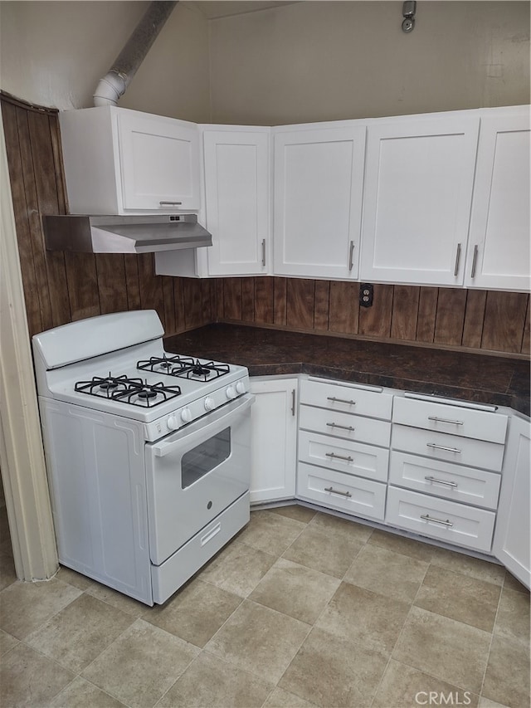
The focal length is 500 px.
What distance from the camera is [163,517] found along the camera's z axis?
2.01m

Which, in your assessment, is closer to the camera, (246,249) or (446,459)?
(446,459)

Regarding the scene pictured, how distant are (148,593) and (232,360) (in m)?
1.15

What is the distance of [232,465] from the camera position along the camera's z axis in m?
2.43

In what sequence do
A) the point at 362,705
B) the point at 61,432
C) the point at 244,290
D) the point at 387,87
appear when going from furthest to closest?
the point at 244,290, the point at 387,87, the point at 61,432, the point at 362,705

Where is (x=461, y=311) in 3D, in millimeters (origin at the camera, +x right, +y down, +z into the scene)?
(1069, -230, 2727)

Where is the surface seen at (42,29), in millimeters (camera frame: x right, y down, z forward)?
(-959, -1397, 2156)

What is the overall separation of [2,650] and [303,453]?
1578mm

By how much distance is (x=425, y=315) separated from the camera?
9.27 ft

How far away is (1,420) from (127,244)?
35.7 inches

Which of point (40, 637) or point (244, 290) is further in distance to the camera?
point (244, 290)

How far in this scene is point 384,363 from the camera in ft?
8.45

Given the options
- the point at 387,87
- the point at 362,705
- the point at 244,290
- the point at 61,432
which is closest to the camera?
the point at 362,705

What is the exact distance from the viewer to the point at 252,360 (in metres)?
2.62

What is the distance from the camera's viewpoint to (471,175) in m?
2.29

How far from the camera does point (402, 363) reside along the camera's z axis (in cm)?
258

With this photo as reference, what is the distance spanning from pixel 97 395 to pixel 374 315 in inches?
65.1

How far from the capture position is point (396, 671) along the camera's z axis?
1.85m

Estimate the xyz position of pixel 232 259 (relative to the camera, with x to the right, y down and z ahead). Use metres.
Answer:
(-0.18, -0.53, 2.81)

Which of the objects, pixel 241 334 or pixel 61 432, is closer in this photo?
pixel 61 432

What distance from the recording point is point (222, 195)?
2697 mm

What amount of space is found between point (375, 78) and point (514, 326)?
5.02 feet

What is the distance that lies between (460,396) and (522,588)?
2.97 ft
